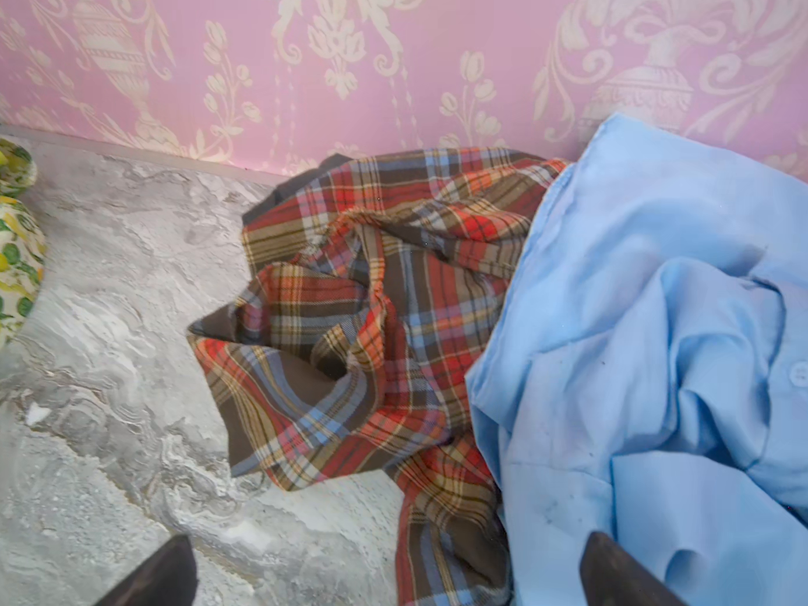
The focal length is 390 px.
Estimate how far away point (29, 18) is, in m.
0.453
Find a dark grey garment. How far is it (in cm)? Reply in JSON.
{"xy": [282, 193], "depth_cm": 32.6}
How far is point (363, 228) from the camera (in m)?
0.270
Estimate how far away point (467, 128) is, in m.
0.398
